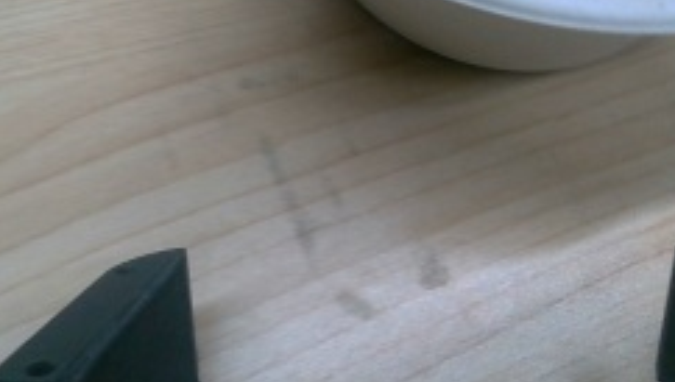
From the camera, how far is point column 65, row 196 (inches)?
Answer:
4.9 inches
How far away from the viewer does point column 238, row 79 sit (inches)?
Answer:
5.6 inches
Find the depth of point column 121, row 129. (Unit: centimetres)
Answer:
13.4 centimetres
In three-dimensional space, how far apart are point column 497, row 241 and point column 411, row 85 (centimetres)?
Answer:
4.3 centimetres
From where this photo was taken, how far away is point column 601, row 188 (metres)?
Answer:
0.135 metres
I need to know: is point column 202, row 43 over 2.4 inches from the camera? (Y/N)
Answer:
Y
